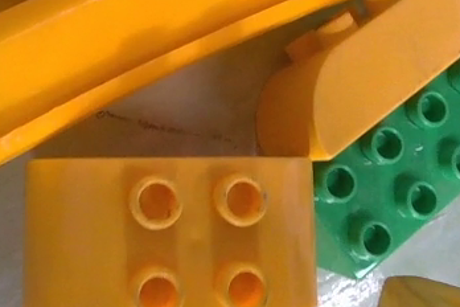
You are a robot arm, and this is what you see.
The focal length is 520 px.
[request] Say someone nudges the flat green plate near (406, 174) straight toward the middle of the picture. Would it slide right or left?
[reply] Left.
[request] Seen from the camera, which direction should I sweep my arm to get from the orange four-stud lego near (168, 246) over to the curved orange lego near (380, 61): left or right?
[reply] Right.
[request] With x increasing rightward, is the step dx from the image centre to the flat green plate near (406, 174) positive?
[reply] Yes.
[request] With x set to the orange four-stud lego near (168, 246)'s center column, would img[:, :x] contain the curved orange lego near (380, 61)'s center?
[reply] No.
